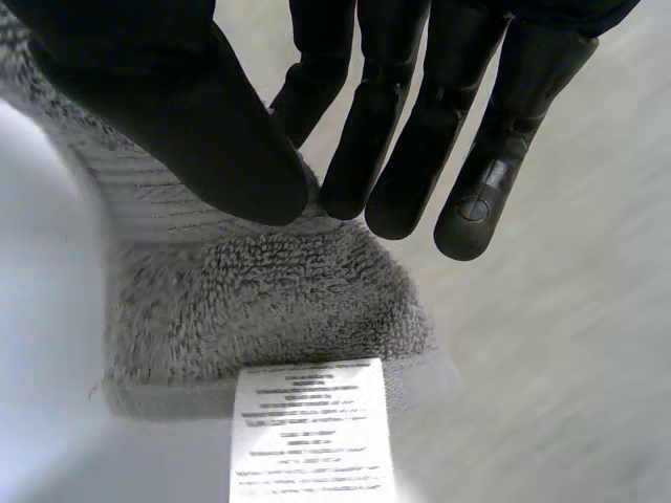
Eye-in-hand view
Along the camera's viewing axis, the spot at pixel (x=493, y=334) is 55 centimetres out.
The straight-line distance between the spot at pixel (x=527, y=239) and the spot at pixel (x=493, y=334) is 14 centimetres.
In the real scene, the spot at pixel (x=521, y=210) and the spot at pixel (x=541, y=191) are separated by 3 centimetres, point to point.
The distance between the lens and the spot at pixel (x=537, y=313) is 54 centimetres.
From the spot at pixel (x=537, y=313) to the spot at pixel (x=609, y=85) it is 30 centimetres.
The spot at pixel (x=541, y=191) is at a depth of 53 centimetres.
